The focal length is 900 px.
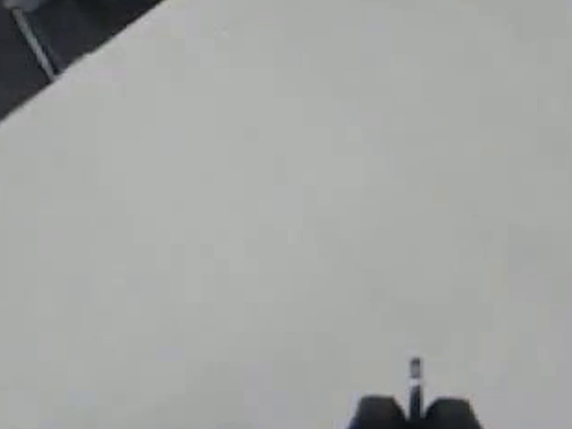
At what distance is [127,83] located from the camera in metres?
0.707

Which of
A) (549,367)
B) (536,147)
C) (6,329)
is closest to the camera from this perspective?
(549,367)

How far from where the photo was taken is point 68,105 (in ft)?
2.364

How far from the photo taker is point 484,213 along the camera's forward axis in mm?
521

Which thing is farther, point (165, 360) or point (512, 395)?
point (165, 360)

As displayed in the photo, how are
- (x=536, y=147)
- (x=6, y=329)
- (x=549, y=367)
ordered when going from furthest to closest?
(x=6, y=329)
(x=536, y=147)
(x=549, y=367)

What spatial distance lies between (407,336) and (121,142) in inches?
11.10

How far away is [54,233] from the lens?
65.6 centimetres

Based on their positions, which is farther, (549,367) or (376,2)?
(376,2)

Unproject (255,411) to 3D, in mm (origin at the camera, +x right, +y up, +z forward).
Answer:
(-17, -112, 518)

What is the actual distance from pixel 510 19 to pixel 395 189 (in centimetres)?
14.3

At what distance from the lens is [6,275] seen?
2.142 ft

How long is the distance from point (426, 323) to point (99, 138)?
0.306 meters

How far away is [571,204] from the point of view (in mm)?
502

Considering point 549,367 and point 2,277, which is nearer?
point 549,367

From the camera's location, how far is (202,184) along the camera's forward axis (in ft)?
2.041

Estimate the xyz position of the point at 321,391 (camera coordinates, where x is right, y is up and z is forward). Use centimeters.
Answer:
(2.0, -10.0, 50.7)

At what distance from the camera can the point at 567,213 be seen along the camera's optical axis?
1.640 ft

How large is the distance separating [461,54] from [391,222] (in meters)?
0.130

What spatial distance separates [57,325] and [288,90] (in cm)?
22.0

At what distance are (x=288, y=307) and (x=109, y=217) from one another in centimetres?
16.6

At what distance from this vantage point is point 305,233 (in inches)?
22.30

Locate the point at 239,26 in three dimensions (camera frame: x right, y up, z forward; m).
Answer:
(-0.034, 0.140, 0.688)
